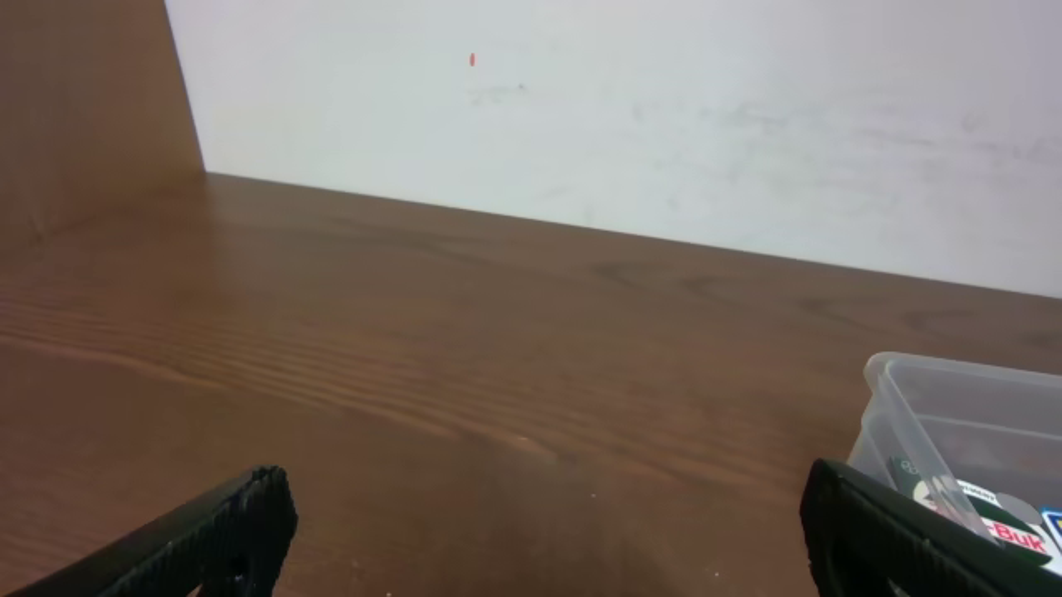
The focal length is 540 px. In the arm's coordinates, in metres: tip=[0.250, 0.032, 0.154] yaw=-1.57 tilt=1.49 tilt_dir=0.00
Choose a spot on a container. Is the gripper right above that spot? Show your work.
Container: at (964, 417)
Going straight down, the gripper lands: below the picture
Error right in the picture ~ 0.239 m
Error up in the picture ~ 0.148 m
Picture right, in the arm's axes = (cos(yaw), sin(yaw)) = (cos(-1.57), sin(-1.57)) = (0.001, -1.000)
Picture up, in the arm's axes = (-sin(yaw), cos(yaw)) = (1.000, 0.001)
Move = error right * picture right + error up * picture up = 0.239 * (0.001, -1.000) + 0.148 * (1.000, 0.001) = (0.148, -0.239) m
Goal = tip + move = (0.250, 0.032) + (0.148, -0.239) = (0.398, -0.207) m
Distance to move = sqrt(0.148**2 + (-0.239)**2) = 0.281 m
Lined up (within 0.02 m)? 0.281 >= 0.02, so no
